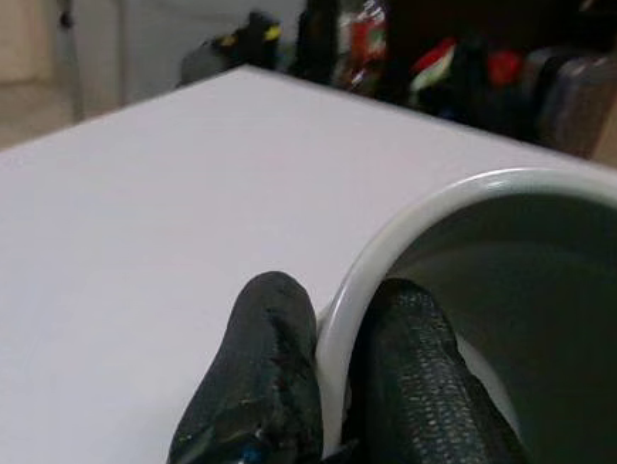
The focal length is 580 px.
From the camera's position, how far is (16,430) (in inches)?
9.79

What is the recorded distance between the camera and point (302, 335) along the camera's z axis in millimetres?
74

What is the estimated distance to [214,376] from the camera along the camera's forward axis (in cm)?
6.6

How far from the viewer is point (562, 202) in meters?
0.089

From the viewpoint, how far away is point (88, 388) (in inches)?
10.83

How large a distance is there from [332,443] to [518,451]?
22 millimetres

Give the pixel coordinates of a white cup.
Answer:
(538,302)

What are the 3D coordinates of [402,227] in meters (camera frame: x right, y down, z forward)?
(0.013, 0.000, 0.081)

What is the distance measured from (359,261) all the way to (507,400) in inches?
2.50

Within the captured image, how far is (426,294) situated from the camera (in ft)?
0.258

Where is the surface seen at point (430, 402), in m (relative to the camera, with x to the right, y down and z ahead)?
(0.013, 0.018, 0.061)

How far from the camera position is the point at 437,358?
6.6 cm

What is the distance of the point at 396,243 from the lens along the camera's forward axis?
3.17 inches

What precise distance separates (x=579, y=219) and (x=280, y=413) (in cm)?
6.0
